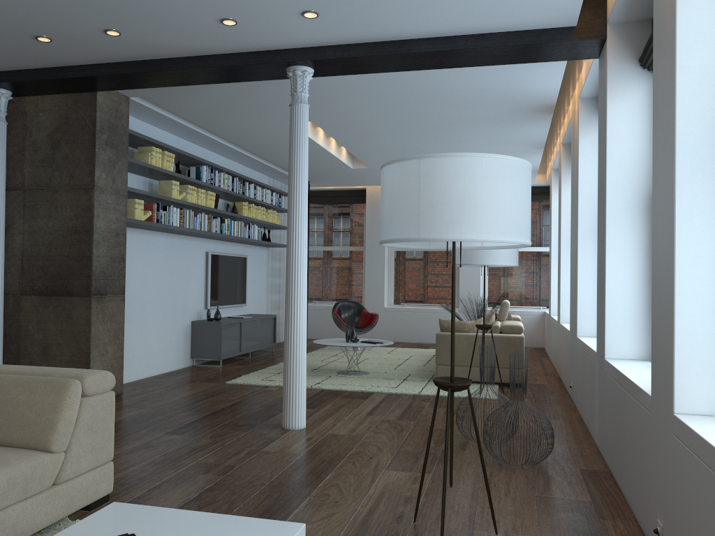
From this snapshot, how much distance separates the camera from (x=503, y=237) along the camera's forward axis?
2592 mm

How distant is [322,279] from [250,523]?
10126mm

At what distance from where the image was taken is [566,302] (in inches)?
314

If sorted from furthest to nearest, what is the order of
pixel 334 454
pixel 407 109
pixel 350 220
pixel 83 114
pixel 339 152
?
1. pixel 350 220
2. pixel 339 152
3. pixel 407 109
4. pixel 83 114
5. pixel 334 454

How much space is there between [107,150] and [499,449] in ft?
14.5

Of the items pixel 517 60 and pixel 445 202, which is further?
pixel 517 60

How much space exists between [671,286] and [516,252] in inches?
153

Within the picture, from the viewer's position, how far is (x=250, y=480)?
365cm

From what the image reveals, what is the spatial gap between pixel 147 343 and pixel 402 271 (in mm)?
6016

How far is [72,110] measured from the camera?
19.1 ft

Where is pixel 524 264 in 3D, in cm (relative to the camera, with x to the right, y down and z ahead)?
(314, -7, 1168)

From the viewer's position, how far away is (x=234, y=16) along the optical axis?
4271 mm

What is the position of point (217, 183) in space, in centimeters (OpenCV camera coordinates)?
(-186, -112, 824)

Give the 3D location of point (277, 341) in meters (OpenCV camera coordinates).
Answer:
(-1.48, 1.36, 11.44)

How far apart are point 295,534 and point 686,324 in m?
1.76

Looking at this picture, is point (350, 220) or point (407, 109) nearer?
point (407, 109)

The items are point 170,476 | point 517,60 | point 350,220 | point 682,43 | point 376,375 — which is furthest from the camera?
point 350,220

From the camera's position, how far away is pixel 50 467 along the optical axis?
2.81 m

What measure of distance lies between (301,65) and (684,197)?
10.8ft

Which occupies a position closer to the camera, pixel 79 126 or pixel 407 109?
pixel 79 126

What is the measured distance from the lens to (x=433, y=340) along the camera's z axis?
1172 centimetres

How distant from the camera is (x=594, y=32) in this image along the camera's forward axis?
14.2ft

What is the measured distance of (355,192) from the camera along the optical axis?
12.4 m
